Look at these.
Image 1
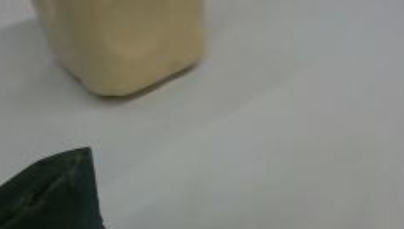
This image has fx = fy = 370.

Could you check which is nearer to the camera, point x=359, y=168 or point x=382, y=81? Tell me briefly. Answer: Closer: point x=359, y=168
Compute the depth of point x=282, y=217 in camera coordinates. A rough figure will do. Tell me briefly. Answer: Somewhere near 17 centimetres.
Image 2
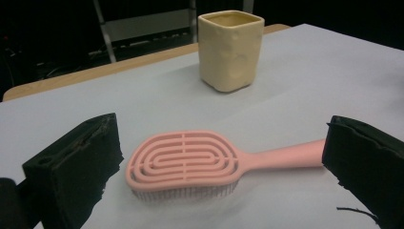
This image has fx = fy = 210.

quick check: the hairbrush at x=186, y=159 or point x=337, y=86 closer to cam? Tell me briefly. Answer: The hairbrush at x=186, y=159 is closer to the camera.
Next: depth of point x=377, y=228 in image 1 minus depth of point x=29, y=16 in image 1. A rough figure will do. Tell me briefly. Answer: I'd say -15 centimetres.
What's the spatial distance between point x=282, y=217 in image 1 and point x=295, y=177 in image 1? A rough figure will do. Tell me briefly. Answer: ~3 centimetres
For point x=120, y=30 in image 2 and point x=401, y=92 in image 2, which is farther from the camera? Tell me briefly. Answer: It's point x=120, y=30 in image 2.
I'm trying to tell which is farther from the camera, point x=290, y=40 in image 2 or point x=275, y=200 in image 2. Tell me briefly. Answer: Point x=290, y=40 in image 2 is the more distant one.
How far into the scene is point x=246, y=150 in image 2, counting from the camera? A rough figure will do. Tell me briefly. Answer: The depth is 26 centimetres.
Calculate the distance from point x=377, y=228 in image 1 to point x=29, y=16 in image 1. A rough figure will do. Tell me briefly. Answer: Estimated: 29 centimetres.
